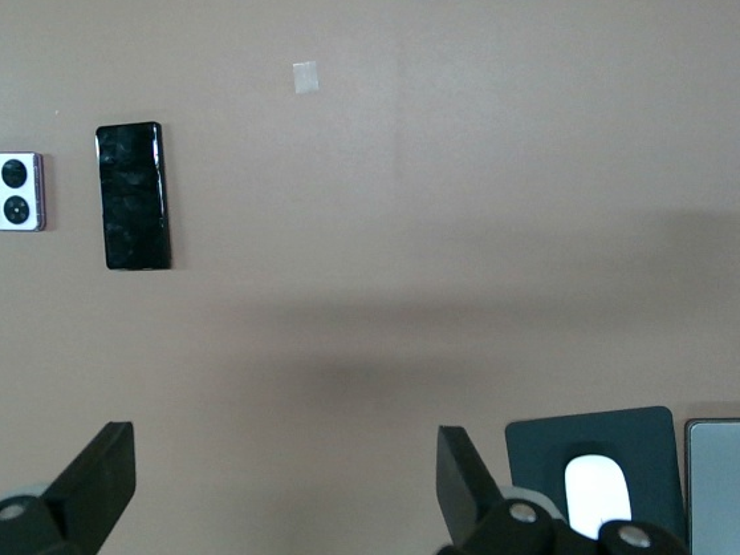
### Find the left/right offset of the black flip phone near x=137, y=243 relative to the tips of the gripper. In millimetres, please.
Close to 190mm left.

### Measured only along the gripper's pointing direction, how far away from the fingertips is the black flip phone near x=137, y=243? In millimetres, please.
400mm or so.

### Looking at the wrist camera feed, what's the up/down separation between the black flip phone near x=137, y=243 and the gripper's pointing line? In millimetres, please.
Just 26mm up.

